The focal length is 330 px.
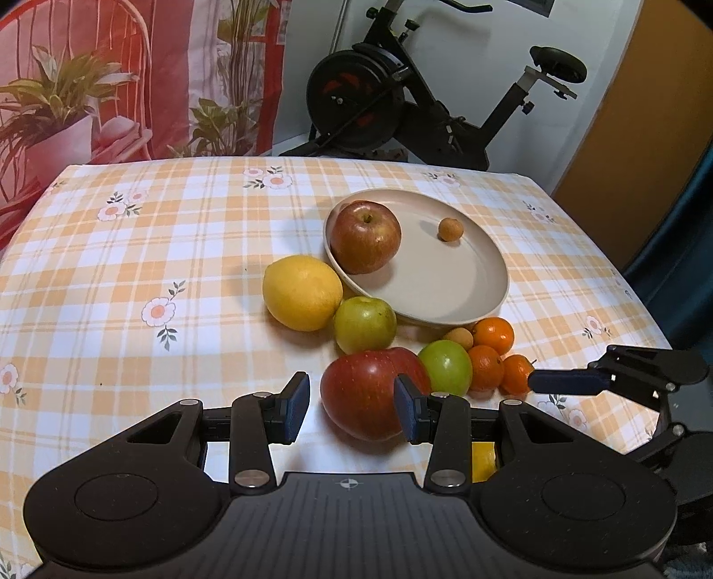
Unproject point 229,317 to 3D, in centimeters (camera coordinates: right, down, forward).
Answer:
(-9.8, 1.3, 26.0)

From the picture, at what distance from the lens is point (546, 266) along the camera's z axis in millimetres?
399

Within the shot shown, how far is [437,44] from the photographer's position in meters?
1.114

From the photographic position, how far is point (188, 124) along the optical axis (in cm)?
63.4

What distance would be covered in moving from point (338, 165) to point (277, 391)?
1.149 ft

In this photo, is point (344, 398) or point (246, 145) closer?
point (344, 398)

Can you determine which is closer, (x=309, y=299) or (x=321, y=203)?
(x=309, y=299)

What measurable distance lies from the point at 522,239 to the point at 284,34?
0.877 metres

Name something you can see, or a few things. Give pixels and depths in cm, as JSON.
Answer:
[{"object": "apple", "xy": [364, 242], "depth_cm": 27.2}]

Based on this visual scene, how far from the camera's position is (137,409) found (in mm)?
194

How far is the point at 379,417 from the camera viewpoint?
0.604 ft

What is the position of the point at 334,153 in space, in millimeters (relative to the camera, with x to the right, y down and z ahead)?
(-70, -695, 1463)

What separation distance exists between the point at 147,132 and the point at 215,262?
493mm

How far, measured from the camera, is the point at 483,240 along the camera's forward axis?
1.192ft

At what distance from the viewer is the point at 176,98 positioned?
556mm

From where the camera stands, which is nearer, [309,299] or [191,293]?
[309,299]

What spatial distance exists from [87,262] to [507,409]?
0.365 meters

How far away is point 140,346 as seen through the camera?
22.5 centimetres
